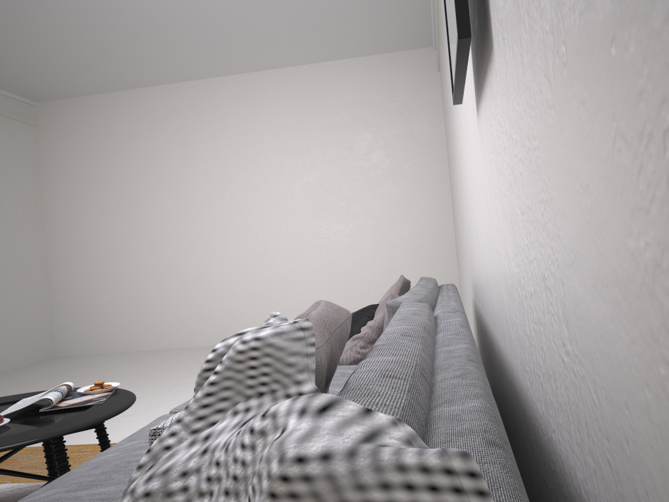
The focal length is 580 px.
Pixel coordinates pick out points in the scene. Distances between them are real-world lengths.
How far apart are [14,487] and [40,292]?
5134mm

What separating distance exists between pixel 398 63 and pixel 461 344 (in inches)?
233

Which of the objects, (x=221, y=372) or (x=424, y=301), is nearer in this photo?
(x=221, y=372)

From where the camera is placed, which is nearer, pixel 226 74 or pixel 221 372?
pixel 221 372

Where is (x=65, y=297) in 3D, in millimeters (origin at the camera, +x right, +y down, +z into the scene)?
(-3668, 579, 7271)

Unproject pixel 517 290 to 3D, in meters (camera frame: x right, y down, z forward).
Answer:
(0.32, 0.08, 1.16)

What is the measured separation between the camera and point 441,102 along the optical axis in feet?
21.6

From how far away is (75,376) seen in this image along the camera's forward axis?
5.61m

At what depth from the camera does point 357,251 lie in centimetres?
672

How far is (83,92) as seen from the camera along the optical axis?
7080 millimetres

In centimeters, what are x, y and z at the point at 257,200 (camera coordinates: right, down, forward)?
(-119, -60, 690)

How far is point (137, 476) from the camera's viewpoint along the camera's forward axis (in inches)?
26.2

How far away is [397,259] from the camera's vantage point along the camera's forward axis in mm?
6656

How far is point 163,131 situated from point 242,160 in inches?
42.3

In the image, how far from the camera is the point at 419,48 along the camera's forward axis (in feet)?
21.7

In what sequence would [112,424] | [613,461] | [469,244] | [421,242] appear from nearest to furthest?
[613,461], [469,244], [112,424], [421,242]

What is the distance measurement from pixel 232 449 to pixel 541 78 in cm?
55

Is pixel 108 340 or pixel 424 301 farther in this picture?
pixel 108 340

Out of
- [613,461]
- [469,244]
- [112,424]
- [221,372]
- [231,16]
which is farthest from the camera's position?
[231,16]

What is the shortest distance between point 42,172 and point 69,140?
0.55 metres

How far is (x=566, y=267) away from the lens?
26.3 inches

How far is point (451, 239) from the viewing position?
258 inches

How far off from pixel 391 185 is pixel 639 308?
20.6 ft
